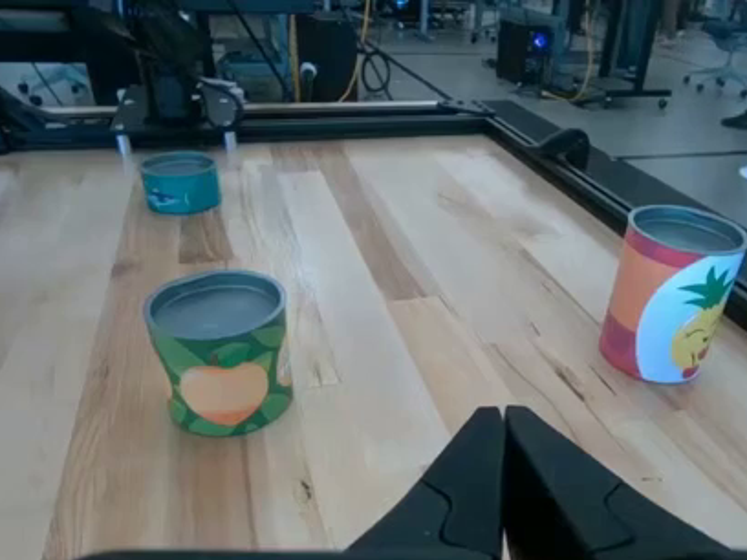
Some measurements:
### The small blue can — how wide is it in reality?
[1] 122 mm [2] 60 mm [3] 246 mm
2

